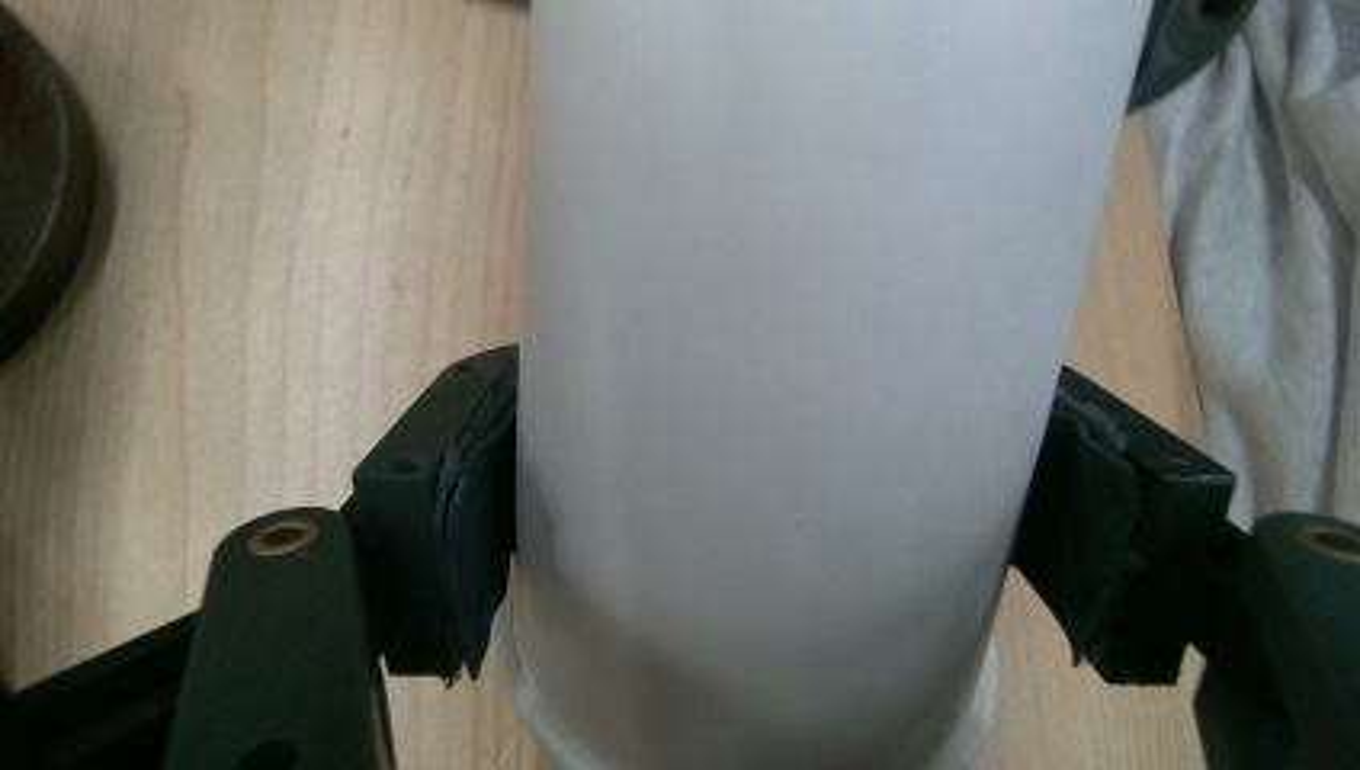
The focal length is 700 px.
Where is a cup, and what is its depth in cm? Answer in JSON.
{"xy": [803, 322], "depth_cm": 5.8}
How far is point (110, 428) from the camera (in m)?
0.136
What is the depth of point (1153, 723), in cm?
16.4
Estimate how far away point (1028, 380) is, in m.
0.066
